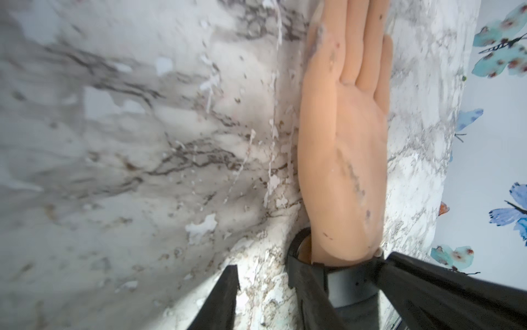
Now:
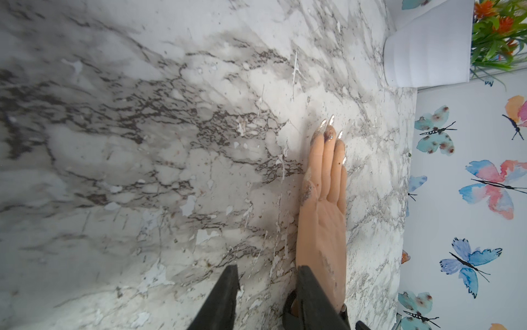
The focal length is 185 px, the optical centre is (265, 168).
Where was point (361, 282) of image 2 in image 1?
[394, 230]
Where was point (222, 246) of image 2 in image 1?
[157, 137]
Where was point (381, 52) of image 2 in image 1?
out of view
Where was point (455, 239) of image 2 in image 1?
[516, 184]
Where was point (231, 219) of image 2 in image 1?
[172, 88]
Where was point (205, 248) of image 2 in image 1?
[115, 132]
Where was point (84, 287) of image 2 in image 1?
out of view
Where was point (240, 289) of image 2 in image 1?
[211, 219]
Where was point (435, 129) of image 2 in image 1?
[503, 42]
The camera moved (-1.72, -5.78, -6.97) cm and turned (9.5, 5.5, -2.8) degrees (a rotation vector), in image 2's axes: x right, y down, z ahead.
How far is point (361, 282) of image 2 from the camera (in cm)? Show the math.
In image 1: (394, 230)
Lens distortion: small, but non-square pixels can throw off triangulation
Depth ≈ 35.4 cm
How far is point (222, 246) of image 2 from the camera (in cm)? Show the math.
In image 1: (157, 137)
Lens distortion: small
With the camera's turn undone = (157, 137) rotated by (-9.5, -5.5, 2.8) degrees = (135, 161)
Parallax in x = 135 - 222 = -87 px
Pixels from centre = 135 - 265 = -130 px
Depth = (focal length × move right - pixels from centre × move ahead) / parallax = (185 × (-1.72) - (-130) × (-6.97)) / (-87) = (-318.2 - 906.1) / (-87) = -1224.3 / (-87) = 14.1 cm
